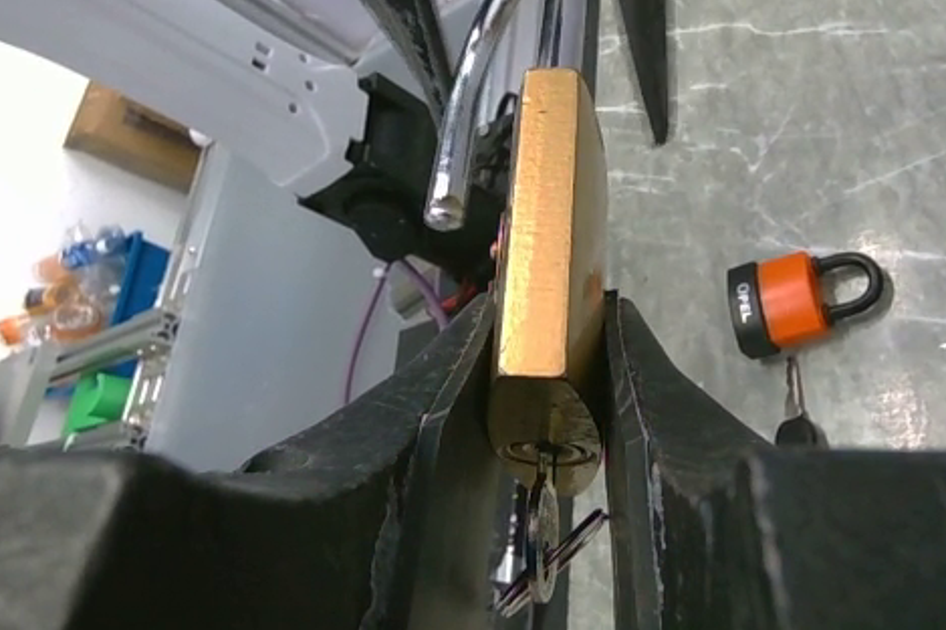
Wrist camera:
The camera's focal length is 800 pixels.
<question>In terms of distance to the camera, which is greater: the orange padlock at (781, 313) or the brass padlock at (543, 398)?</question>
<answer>It's the orange padlock.</answer>
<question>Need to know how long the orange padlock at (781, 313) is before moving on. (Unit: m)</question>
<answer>Looks like 0.073 m.</answer>
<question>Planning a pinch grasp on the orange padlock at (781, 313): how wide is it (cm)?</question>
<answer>I'd put it at 4.1 cm.</answer>
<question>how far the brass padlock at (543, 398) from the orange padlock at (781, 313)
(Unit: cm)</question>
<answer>28.8 cm or so.</answer>
